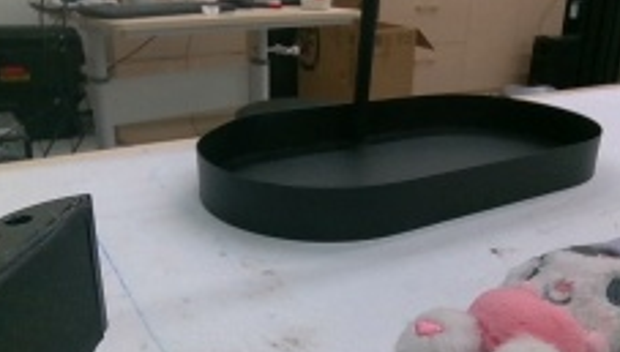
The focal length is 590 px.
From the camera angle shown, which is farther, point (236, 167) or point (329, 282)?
point (236, 167)

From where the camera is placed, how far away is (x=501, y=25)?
3127 millimetres

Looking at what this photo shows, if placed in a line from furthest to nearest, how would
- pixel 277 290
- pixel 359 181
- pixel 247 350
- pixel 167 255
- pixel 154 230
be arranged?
1. pixel 359 181
2. pixel 154 230
3. pixel 167 255
4. pixel 277 290
5. pixel 247 350

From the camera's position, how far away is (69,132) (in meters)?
2.56

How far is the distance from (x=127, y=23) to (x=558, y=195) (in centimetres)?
118.8

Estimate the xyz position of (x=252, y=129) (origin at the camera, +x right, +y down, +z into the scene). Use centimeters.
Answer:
(-4.0, -3.2, 41.9)

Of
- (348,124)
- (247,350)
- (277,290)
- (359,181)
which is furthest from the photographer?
(348,124)

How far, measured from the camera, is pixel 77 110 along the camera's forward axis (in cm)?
255.8

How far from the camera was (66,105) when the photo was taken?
2.53 m

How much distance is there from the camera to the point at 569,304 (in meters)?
0.16

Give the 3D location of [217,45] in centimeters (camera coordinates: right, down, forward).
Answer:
(-38.1, -54.0, 246.9)

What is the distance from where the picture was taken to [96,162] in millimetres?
420

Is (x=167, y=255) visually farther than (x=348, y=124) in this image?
No

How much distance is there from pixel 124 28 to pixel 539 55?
2.49m

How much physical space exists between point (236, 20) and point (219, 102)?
606 millimetres

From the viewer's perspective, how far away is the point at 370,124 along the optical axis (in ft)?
1.54

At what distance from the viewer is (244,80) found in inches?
81.53

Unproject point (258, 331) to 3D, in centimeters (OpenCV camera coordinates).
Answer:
(-2.0, 6.1, 23.0)

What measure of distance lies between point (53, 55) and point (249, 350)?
8.279 ft

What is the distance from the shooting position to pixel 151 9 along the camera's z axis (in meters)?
1.49

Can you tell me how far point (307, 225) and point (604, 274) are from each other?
16.0 centimetres

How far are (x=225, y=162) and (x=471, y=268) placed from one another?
0.612ft
